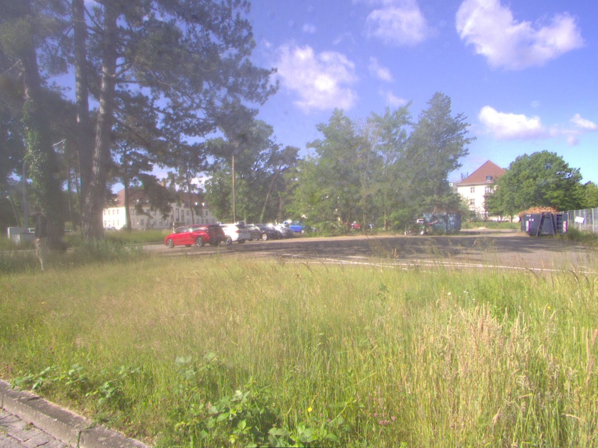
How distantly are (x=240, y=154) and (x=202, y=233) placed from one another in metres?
6.38

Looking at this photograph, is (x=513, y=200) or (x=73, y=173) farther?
(x=513, y=200)

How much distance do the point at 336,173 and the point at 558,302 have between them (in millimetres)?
30292

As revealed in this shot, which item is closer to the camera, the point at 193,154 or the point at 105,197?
the point at 105,197

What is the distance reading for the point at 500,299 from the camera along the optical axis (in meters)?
4.20

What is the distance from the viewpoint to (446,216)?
2961cm

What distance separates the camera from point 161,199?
4065cm

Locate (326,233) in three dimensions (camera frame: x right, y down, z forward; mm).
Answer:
(2268, 781, 30210)

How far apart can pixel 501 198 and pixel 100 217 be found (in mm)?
85028

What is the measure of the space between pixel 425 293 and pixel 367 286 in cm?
107

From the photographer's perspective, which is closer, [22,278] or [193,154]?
[22,278]

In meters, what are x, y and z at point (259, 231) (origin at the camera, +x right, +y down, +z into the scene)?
(-3.38, 0.61, 30.84)

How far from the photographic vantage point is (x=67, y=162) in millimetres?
63555

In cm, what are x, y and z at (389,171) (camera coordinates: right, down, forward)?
(666, -370, 2740)

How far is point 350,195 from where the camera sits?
29.4m

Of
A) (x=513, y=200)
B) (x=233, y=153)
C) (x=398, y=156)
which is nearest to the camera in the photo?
(x=233, y=153)

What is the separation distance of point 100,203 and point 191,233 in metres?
10.3

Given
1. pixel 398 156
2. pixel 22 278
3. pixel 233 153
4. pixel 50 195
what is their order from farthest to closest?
pixel 398 156 > pixel 233 153 > pixel 50 195 > pixel 22 278

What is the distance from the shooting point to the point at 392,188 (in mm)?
26939

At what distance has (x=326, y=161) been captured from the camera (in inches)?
1215

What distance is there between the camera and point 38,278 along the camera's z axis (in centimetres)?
818

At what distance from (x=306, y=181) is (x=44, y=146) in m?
23.1

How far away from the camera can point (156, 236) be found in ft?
114
